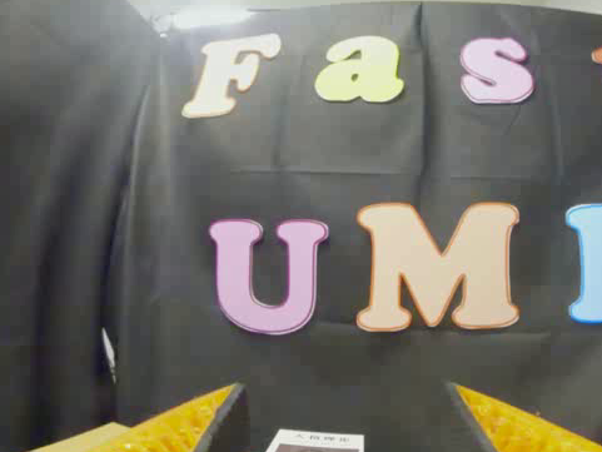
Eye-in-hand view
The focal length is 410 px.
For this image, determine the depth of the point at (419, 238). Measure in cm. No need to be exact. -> 91 cm.
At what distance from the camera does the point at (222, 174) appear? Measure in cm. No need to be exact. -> 112 cm.
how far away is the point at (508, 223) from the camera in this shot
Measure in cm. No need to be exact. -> 85 cm.
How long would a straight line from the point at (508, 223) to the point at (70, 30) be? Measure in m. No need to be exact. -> 1.31 m.
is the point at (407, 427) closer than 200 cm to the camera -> Yep.
